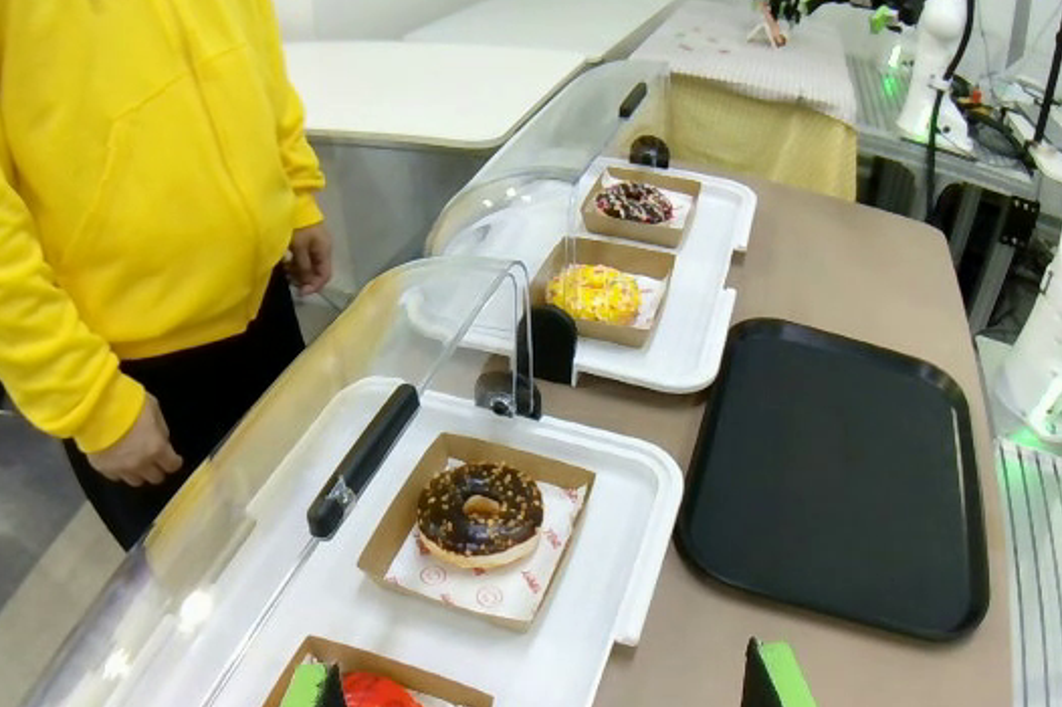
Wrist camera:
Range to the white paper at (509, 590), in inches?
20.0 inches.
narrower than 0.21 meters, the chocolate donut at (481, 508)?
Yes.
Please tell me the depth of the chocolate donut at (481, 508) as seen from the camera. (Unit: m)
0.531 meters.
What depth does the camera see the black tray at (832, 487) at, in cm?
57.0 centimeters.
